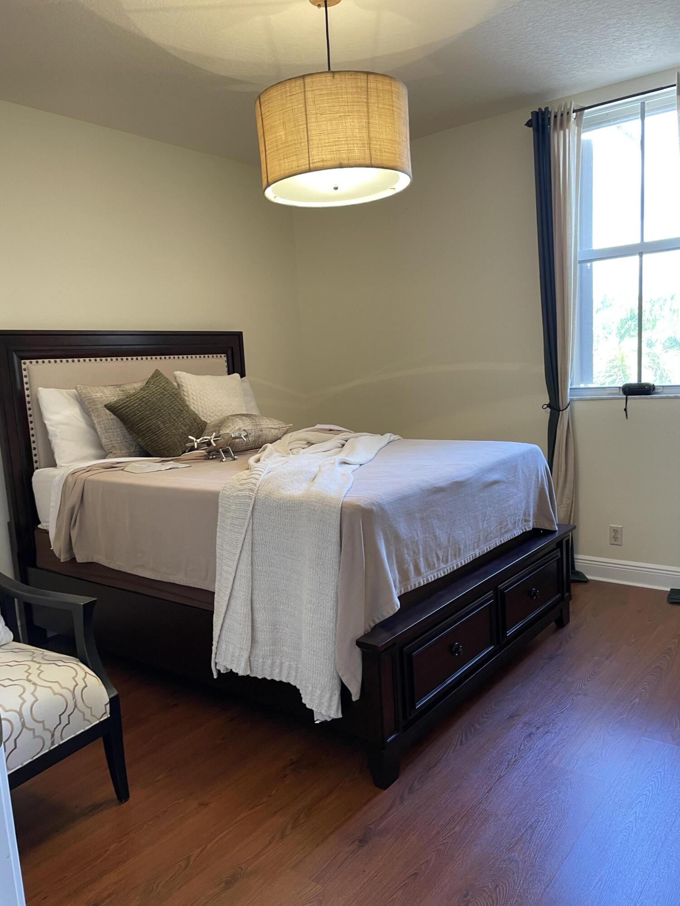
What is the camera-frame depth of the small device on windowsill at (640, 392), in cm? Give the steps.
Opposite edges: (624, 414), (654, 385)
Actual size across the view ~ 23.3 cm
Apparent size = sqrt((654 - 624)**2 + (414 - 385)**2) = 42 px
Focal length ~ 680 px
Distance from the camera = focal length * actual size / apparent size = 680 * 23.3 / 42 = 377.2 cm
